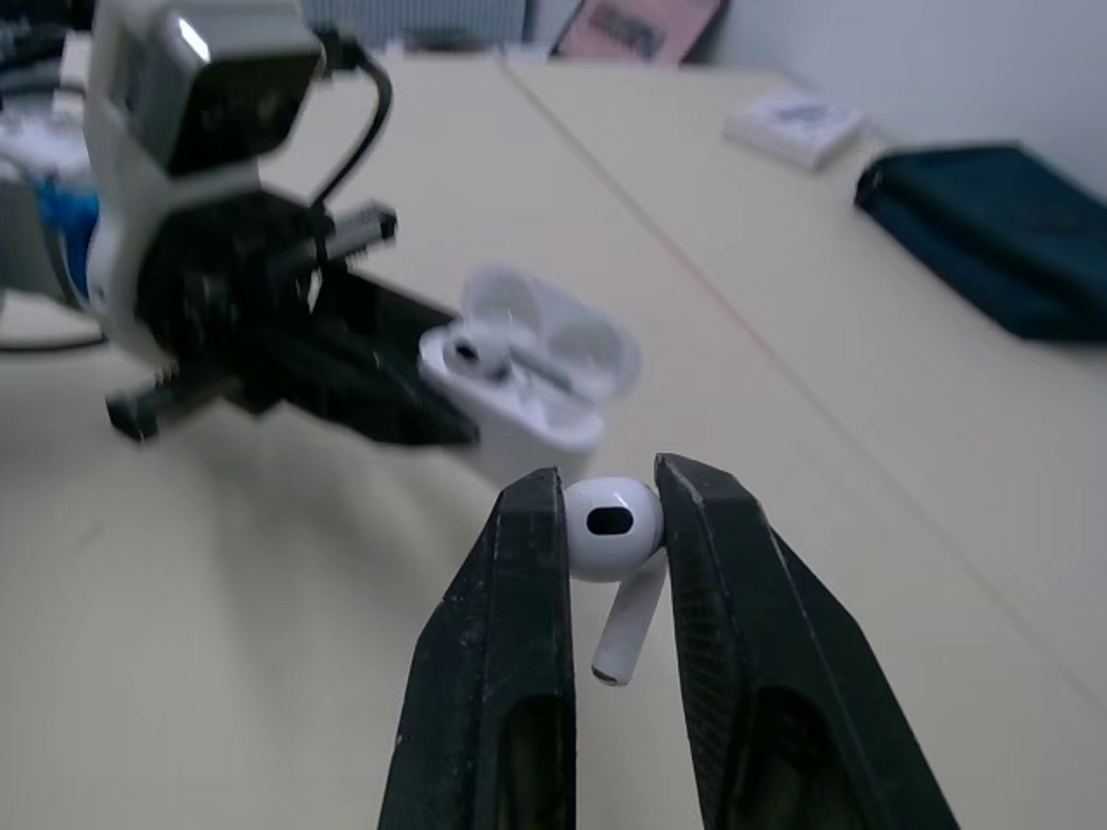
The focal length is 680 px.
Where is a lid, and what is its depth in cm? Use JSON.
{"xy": [556, 332], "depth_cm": 17.5}
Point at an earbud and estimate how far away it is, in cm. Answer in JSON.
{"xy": [613, 514], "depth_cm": 9.3}
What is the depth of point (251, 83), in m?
0.155
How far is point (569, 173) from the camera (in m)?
0.534
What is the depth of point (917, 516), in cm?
33.6
